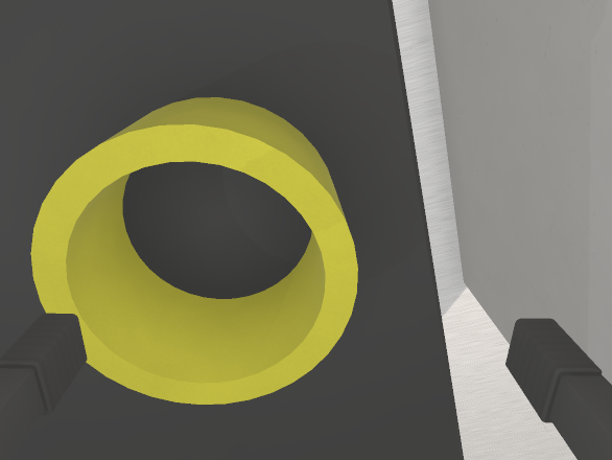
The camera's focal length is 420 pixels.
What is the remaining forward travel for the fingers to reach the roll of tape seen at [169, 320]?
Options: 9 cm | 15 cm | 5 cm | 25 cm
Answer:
5 cm
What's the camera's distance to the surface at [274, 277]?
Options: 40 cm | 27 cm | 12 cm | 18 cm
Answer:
18 cm
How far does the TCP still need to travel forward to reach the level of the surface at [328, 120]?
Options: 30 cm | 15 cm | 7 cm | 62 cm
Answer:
7 cm
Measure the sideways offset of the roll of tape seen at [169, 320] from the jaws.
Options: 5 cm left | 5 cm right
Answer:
5 cm left
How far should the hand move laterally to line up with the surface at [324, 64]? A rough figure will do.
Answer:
1 cm right
